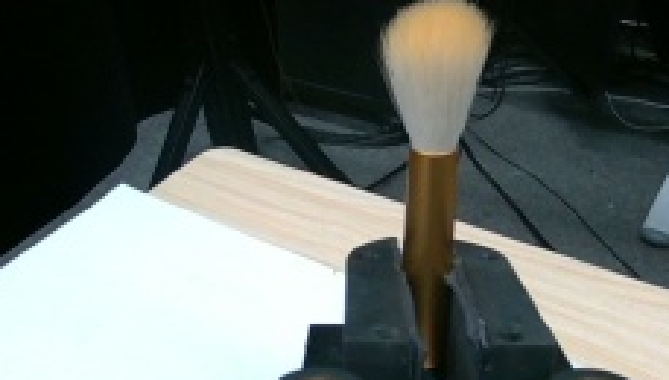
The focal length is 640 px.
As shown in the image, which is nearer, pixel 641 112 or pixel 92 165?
pixel 92 165

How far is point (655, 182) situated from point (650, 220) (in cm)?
20.2

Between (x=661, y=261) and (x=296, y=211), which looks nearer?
(x=296, y=211)

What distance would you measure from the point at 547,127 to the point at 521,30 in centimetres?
36.6

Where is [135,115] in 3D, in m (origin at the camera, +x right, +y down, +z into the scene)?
(-0.478, -0.177, 1.588)

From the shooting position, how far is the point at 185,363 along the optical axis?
362 millimetres

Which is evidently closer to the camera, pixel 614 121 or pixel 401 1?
pixel 401 1

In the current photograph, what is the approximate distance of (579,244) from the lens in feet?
4.395

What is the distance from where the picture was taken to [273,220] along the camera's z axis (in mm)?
491

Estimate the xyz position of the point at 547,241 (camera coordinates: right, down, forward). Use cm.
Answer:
(46.6, 11.2, 136.0)

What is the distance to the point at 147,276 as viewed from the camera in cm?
42.4

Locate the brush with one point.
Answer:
(430, 135)

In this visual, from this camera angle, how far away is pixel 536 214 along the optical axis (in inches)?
56.52

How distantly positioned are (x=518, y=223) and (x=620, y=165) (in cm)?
35.2

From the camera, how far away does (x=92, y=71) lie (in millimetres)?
1383

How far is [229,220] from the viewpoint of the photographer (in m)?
0.495

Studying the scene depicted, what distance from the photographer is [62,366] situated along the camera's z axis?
14.46 inches

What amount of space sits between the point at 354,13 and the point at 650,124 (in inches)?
33.19
